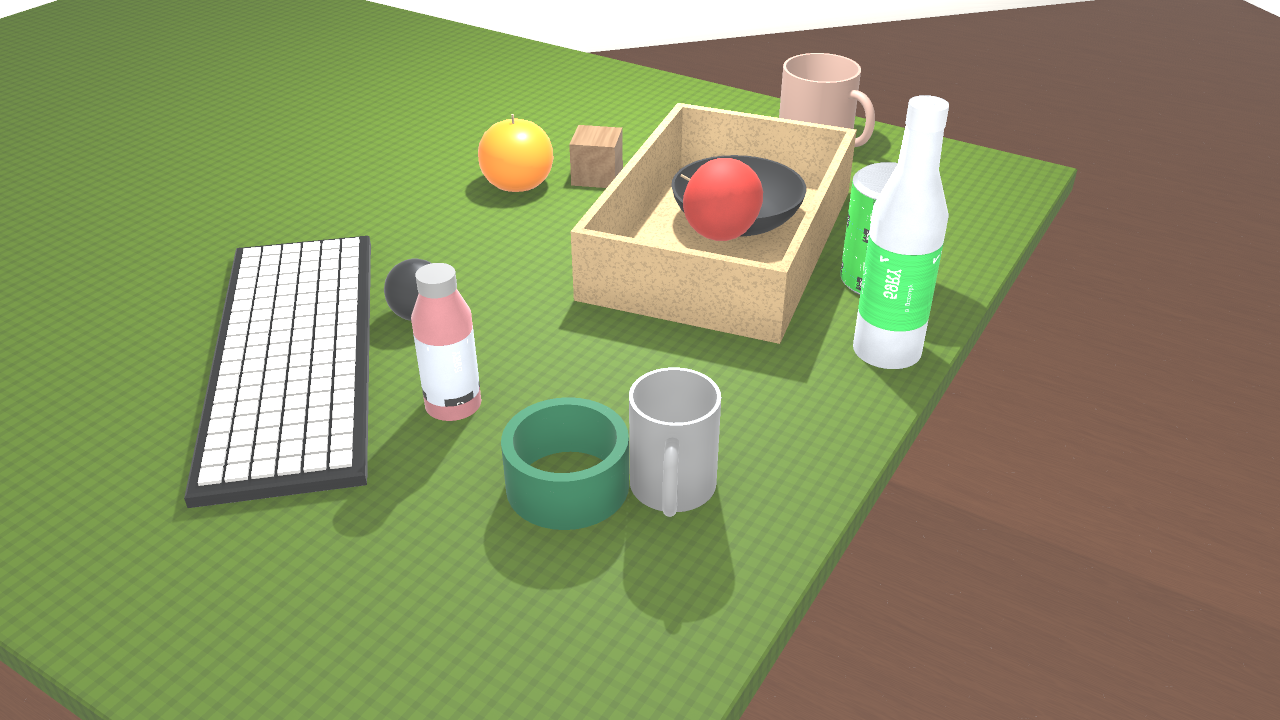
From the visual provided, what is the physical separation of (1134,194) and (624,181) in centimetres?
247.2

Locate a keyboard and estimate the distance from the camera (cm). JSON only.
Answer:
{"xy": [288, 375], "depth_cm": 89.8}

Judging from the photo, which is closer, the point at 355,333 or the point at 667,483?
the point at 667,483

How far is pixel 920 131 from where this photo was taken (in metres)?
0.816

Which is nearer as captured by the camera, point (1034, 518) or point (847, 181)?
point (847, 181)

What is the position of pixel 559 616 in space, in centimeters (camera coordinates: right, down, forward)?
(-5.4, 17.1, 71.7)

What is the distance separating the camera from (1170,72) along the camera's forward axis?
3.765 metres

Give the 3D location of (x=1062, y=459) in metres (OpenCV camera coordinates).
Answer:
(0.852, 0.201, 2.173)

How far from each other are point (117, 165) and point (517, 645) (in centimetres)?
85.7

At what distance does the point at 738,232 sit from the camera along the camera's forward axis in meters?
1.003

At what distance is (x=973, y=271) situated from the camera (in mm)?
1057

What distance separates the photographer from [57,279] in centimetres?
104.8

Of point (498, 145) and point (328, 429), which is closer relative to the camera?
point (328, 429)

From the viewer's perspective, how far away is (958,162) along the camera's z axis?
1.244 meters

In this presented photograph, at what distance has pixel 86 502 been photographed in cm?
80.3

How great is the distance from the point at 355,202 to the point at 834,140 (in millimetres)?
520

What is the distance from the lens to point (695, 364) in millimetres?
938

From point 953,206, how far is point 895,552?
97.2cm

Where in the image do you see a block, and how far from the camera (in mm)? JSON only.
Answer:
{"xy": [595, 155], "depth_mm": 1173}
